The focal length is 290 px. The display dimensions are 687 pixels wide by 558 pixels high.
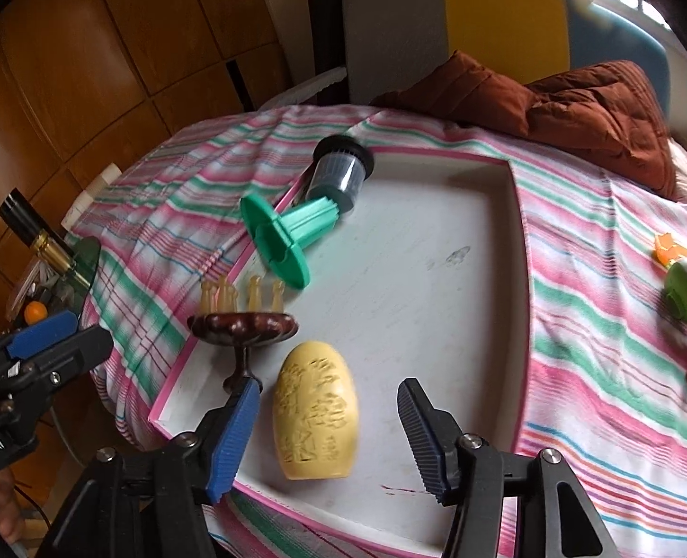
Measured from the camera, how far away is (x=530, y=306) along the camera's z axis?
0.133 m

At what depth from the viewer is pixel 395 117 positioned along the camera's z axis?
39.2cm

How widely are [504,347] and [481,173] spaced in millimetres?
172

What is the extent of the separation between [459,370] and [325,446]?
0.281 ft

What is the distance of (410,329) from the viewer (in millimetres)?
173

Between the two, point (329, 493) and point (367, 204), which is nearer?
point (329, 493)

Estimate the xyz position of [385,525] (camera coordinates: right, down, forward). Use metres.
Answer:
(0.023, 0.119, 0.103)

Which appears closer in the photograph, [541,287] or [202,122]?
[541,287]

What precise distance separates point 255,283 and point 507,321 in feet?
0.500

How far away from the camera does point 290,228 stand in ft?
0.635

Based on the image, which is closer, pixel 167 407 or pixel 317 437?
pixel 317 437

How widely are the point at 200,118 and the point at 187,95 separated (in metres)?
0.120

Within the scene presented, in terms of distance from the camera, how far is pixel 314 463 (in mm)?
110

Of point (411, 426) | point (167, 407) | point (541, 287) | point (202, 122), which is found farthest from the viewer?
point (202, 122)

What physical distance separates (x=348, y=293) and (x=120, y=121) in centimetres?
103.2

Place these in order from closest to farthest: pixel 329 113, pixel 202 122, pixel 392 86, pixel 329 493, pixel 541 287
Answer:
pixel 329 493, pixel 541 287, pixel 329 113, pixel 202 122, pixel 392 86

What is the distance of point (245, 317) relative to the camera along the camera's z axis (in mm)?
135

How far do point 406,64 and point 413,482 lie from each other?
1.054 meters

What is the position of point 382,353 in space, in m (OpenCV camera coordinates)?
(0.023, 0.043, 0.167)

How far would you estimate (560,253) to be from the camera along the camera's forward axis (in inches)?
7.64

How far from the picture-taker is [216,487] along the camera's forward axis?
57mm

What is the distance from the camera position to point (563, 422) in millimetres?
114

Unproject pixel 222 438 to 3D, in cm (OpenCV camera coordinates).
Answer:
(-3.6, 4.7, 7.2)
